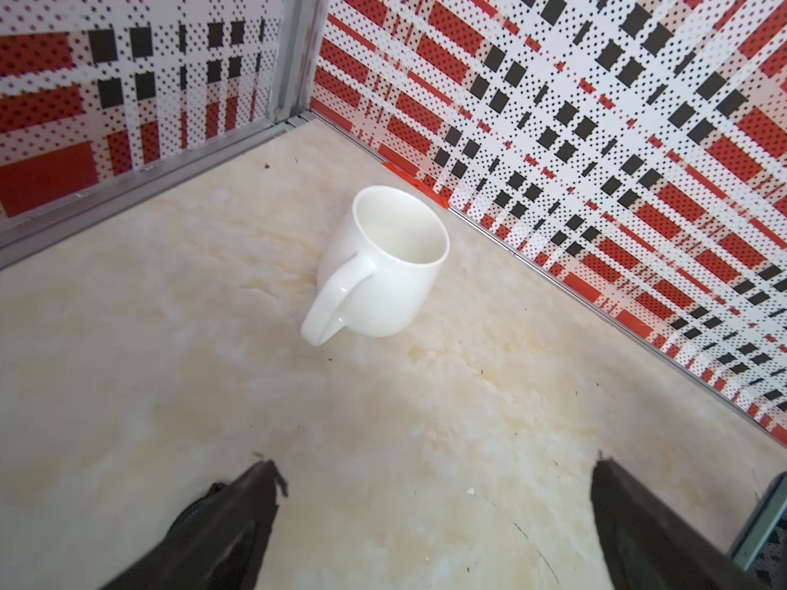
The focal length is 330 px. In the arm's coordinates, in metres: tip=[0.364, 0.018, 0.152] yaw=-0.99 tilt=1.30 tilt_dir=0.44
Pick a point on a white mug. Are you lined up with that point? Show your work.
White mug: at (389, 285)
Where the gripper would land, going straight down: (312, 562)
Error right in the picture ≈ 0.002 m
Error up in the picture ≈ 0.140 m
Picture right, in the arm's axes = (cos(yaw), sin(yaw)) = (cos(-0.99), sin(-0.99)) = (0.549, -0.836)
Picture up, in the arm's axes = (-sin(yaw), cos(yaw)) = (0.836, 0.549)
Move = error right × picture right + error up × picture up = 0.002 × (0.549, -0.836) + 0.140 × (0.836, 0.549) = (0.118, 0.075) m
New position = tip + move = (0.364, 0.018) + (0.118, 0.075) = (0.482, 0.093) m
Distance to move = √(0.118² + 0.075²) = 0.140 m
Lined up (within 0.02 m)? 0.140 ≥ 0.02, so no
